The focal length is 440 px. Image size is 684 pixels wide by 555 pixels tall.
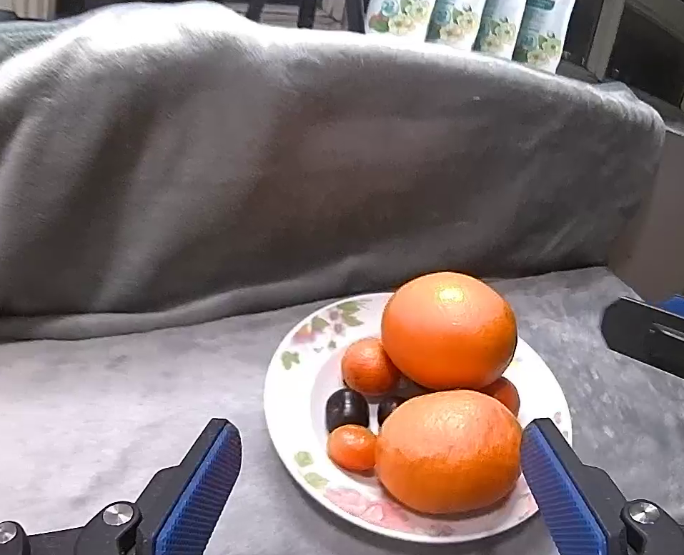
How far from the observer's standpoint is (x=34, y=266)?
0.246 m

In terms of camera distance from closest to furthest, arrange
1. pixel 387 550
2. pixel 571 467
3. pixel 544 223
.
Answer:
pixel 571 467
pixel 387 550
pixel 544 223

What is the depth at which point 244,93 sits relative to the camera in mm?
238

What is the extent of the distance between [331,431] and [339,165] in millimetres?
168

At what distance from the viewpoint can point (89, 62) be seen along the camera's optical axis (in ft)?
0.662

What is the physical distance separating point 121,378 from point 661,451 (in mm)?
376

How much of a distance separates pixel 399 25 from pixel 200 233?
0.316 m

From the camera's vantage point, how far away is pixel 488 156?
0.324 m

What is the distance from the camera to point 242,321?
312 millimetres

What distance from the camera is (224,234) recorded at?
11.28 inches

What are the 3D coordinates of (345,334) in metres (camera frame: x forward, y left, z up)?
(0.282, -0.002, -0.037)

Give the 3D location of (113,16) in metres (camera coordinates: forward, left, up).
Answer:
(0.215, 0.148, 0.166)

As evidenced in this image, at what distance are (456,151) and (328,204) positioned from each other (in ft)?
0.341

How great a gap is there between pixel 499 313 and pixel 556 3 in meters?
0.457

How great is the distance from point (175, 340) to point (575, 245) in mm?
386

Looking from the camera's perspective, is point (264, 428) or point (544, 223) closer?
point (264, 428)

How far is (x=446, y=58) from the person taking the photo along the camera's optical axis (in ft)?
0.903

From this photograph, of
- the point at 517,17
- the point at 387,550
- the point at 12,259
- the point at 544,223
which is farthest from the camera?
the point at 517,17

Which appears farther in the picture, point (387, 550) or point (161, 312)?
point (161, 312)

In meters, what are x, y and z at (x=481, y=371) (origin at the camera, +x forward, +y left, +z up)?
(0.207, -0.069, -0.046)

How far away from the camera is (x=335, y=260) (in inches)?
13.47

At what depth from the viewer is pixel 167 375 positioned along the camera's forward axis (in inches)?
10.29

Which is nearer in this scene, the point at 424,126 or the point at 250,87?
the point at 250,87
